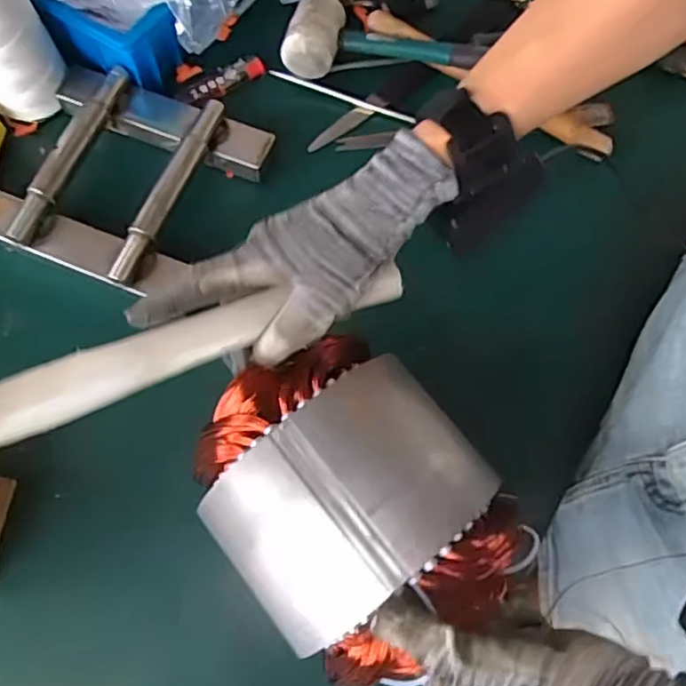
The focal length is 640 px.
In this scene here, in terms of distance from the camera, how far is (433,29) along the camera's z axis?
0.609 meters

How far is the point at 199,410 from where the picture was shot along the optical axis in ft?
1.597

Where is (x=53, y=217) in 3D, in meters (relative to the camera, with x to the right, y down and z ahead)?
(-0.234, -0.102, 0.513)

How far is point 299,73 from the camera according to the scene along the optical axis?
1.878ft

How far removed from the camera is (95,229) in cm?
51.5

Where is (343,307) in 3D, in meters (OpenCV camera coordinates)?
(0.000, -0.019, 0.341)

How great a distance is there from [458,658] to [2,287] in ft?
1.426

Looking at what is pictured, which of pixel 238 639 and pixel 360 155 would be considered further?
pixel 360 155

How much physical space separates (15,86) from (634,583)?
61.6 centimetres

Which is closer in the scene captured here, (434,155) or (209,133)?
(434,155)

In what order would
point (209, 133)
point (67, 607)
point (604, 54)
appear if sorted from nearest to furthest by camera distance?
point (604, 54)
point (67, 607)
point (209, 133)

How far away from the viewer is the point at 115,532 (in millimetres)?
472

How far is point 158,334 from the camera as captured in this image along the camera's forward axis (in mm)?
357

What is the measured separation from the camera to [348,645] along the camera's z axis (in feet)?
1.124

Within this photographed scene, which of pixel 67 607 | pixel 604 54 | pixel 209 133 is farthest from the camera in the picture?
pixel 209 133

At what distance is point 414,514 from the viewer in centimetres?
33.8

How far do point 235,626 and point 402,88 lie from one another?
1.551 ft

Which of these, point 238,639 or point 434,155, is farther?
point 238,639

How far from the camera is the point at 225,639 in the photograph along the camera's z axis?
0.455m

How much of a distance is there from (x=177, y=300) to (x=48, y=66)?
12.55 inches

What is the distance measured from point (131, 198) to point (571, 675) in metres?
0.451

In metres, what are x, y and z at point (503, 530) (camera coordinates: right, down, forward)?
(0.088, 0.103, 0.361)

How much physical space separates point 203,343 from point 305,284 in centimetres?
6.8
